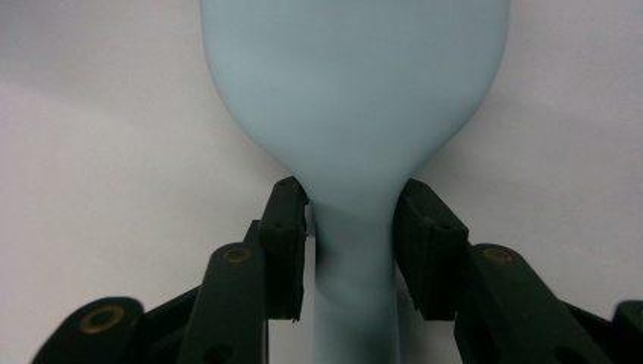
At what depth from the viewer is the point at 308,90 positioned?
0.212 feet

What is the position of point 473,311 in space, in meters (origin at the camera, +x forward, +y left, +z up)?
(0.062, -0.029, -0.025)

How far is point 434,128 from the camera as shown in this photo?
6.6 cm

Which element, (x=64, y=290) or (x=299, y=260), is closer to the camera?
(x=299, y=260)

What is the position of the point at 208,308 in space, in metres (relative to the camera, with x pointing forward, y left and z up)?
(0.052, 0.018, -0.020)

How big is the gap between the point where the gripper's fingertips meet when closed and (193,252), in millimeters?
57

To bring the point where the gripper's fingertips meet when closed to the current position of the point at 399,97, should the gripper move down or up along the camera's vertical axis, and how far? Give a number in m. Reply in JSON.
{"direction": "up", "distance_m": 0.023}

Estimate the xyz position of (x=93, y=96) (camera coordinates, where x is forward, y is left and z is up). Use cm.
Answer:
(11.6, 8.1, 3.0)

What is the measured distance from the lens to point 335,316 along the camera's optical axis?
0.077 m

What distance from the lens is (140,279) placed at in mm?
118

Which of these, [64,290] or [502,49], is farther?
[64,290]

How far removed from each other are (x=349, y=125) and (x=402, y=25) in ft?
0.068

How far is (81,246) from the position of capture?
0.120 meters

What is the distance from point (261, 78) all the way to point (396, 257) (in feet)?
0.170

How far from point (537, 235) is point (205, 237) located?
0.362 feet

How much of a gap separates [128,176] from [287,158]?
77 mm

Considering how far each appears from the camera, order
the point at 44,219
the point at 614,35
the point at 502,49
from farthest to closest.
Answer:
the point at 44,219
the point at 614,35
the point at 502,49

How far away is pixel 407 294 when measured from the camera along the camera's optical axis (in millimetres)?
95

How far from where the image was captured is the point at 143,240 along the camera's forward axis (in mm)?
118

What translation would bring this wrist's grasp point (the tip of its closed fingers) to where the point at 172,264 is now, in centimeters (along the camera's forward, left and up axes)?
(0.5, 6.2, -2.3)

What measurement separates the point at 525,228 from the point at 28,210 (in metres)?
0.175

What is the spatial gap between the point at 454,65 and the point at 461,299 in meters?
0.046

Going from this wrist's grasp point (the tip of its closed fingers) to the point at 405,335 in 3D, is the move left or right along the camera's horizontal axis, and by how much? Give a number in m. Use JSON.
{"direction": "right", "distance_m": 0.020}

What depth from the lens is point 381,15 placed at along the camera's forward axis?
0.061 metres

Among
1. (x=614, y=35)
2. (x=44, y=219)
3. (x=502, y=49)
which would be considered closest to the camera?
(x=502, y=49)

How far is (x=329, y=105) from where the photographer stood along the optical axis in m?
0.065

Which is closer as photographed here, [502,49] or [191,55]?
[502,49]
